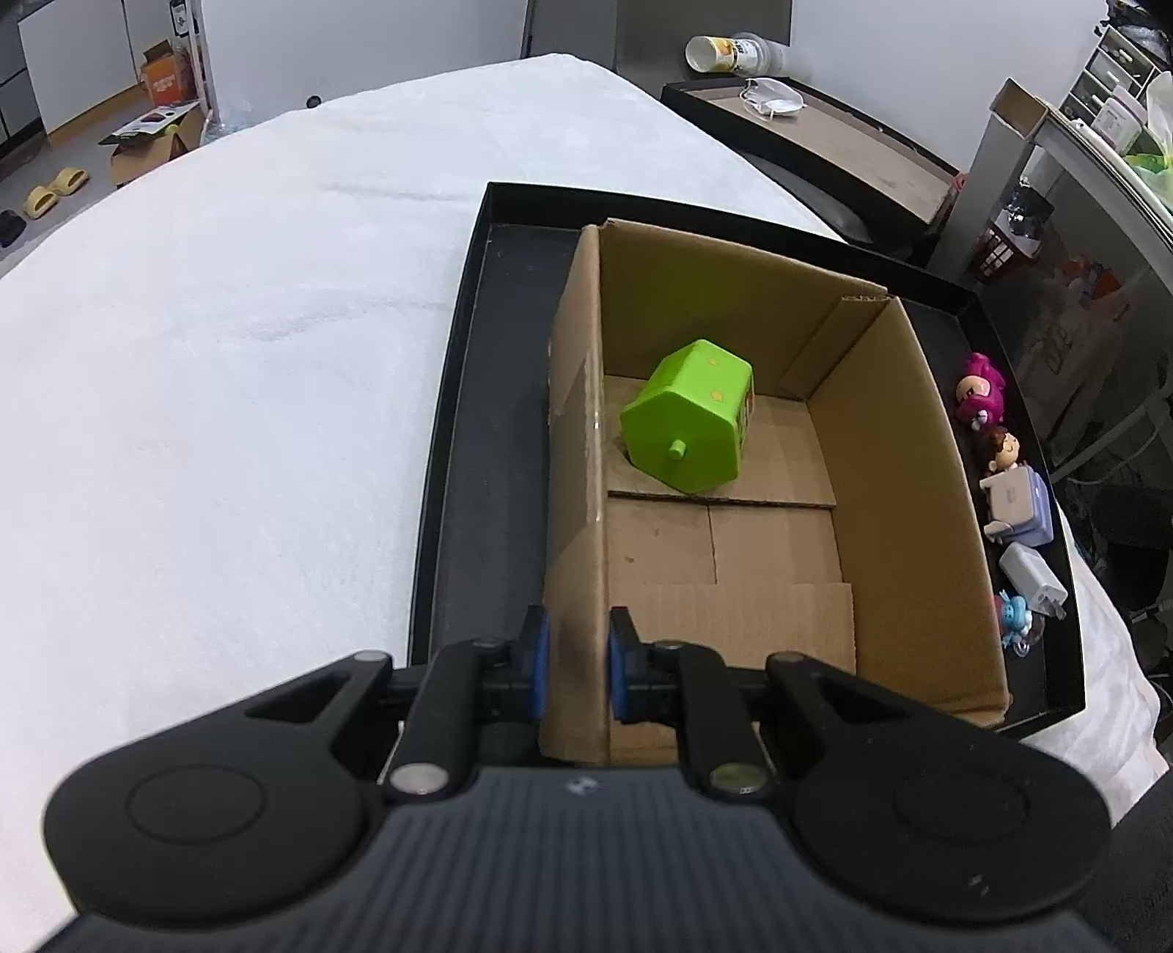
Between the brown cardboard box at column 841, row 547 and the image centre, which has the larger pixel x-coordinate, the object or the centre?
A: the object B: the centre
A
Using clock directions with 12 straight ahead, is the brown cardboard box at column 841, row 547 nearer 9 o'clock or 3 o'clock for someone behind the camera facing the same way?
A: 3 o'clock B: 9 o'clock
A
